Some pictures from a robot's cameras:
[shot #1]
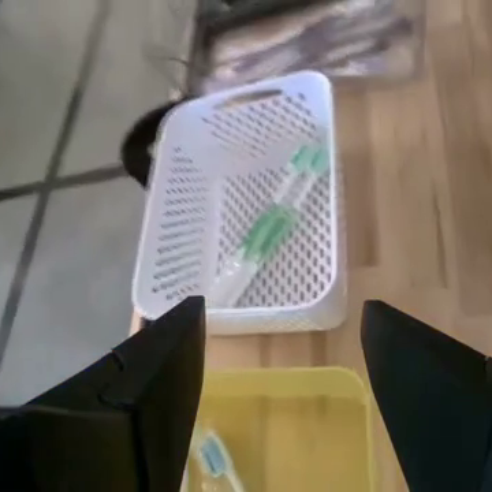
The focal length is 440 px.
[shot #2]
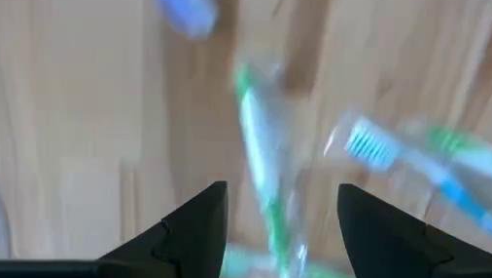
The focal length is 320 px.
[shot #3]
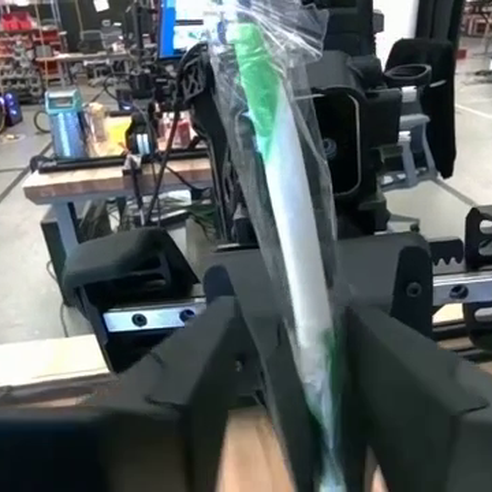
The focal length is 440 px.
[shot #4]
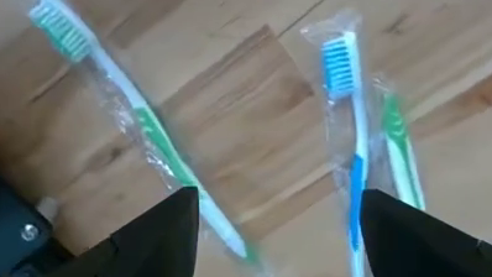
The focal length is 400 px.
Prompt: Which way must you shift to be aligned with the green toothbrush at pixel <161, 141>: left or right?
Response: left

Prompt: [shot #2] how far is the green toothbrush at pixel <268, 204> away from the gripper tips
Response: 7.6 centimeters

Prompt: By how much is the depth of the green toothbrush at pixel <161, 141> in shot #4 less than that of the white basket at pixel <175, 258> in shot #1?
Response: 15.2 centimeters

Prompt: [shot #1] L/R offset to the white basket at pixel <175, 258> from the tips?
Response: left: 6.9 centimeters

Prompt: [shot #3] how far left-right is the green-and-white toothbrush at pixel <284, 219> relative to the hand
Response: left: 0.3 centimeters

